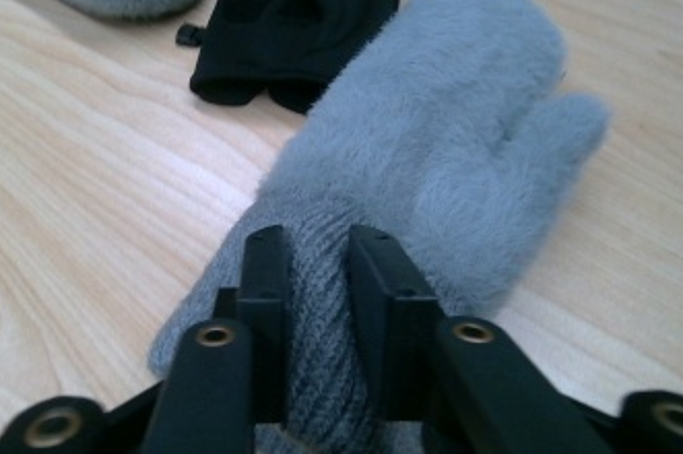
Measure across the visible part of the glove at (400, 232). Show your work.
True size ≈ 8.4 cm
Edges: (283, 153), (502, 300)
Size in the image = sqrt((502 - 283)^2 + (300 - 153)^2) = 264 px
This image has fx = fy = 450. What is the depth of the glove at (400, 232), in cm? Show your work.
Distance = focal length * true size / size in the image = 450 * 8.4 / 264 = 14.3 cm
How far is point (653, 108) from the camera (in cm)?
20.6
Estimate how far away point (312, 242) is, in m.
0.11
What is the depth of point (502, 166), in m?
0.16
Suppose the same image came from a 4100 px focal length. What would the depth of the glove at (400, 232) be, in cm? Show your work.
Distance = focal length * true size / size in the image = 4100 * 8.4 / 264 = 130.5 cm
